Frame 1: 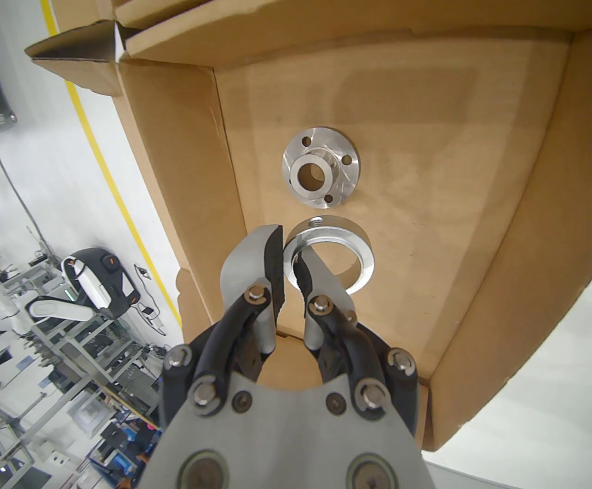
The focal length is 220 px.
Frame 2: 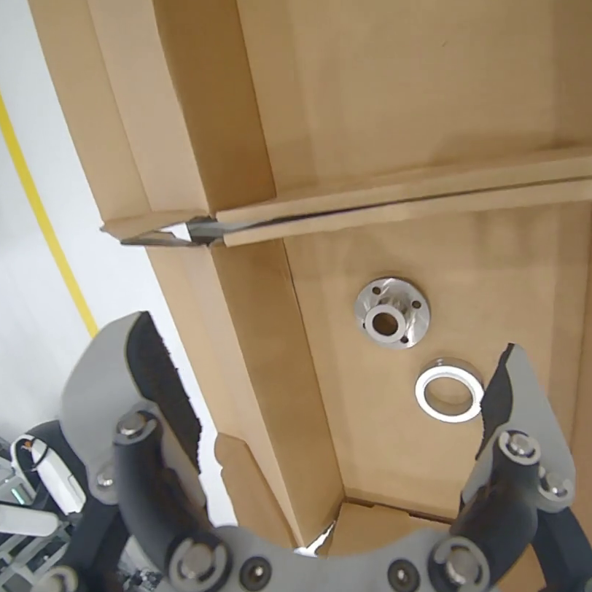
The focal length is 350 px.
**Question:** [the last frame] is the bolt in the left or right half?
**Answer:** right

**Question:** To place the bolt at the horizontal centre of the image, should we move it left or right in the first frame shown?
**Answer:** right

